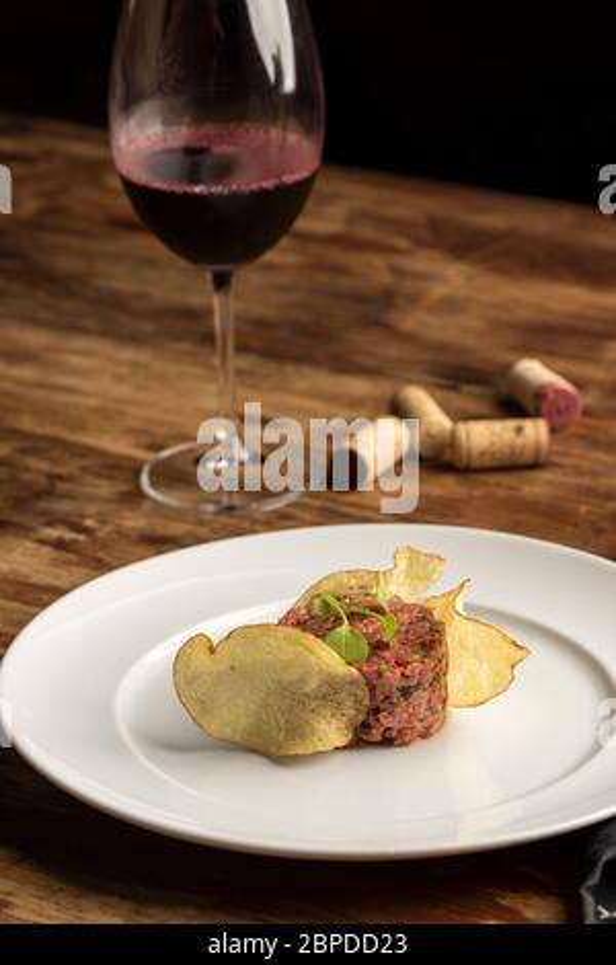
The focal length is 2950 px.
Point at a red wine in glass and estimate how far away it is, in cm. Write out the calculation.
Position in the image: (220, 189)
Endpoints: (126, 189), (311, 187)
Apparent size = sqrt((311 - 126)^2 + (189 - 187)^2) = 185 px
Actual size: about 8.2 cm
Distance = focal length * actual size / apparent size = 2950 * 8.2 / 185 = 130.8 cm
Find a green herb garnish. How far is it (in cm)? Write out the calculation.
Position in the image: (350, 633)
Endpoints: (311, 610), (393, 639)
Apparent size = sqrt((393 - 311)^2 + (639 - 610)^2) = 87 px
Actual size: about 3.2 cm
Distance = focal length * actual size / apparent size = 2950 * 3.2 / 87 = 108.5 cm
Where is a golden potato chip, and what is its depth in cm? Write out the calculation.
Position in the image: (272, 690)
Endpoints: (175, 670), (366, 711)
Apparent size = sqrt((366 - 175)^2 + (711 - 670)^2) = 195 px
Actual size: about 7.1 cm
Distance = focal length * actual size / apparent size = 2950 * 7.1 / 195 = 107.4 cm
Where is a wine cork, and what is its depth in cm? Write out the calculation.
Position in the image: (499, 444)
Endpoints: (452, 448), (549, 440)
Apparent size = sqrt((549 - 452)^2 + (448 - 440)^2) = 97 px
Actual size: about 4.5 cm
Distance = focal length * actual size / apparent size = 2950 * 4.5 / 97 = 136.9 cm
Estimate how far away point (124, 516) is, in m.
1.33
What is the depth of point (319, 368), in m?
1.48
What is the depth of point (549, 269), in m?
1.60
